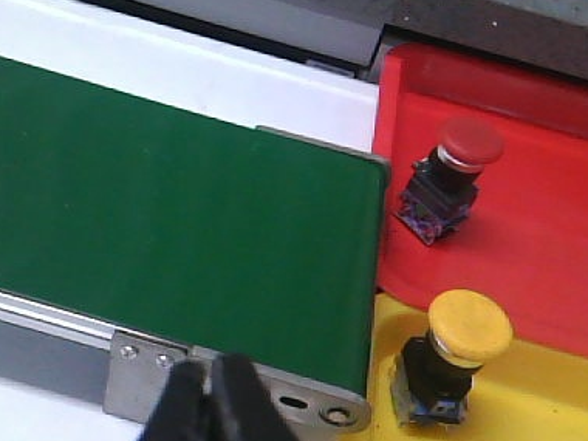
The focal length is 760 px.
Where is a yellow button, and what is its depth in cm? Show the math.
Pixel: (471, 328)
Edges: (452, 290), (487, 359)
Size in pixels = √((487 - 452)² + (359 - 290)²) = 77 px
Real size ≈ 3.6 cm
Distance from the camera = focal length × real size / size in pixels = 760 × 3.6 / 77 = 35.5 cm
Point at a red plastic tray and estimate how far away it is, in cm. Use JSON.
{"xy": [585, 232], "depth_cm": 50.6}
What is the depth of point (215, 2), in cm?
58.3
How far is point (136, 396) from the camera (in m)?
0.353
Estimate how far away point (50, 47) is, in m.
0.560
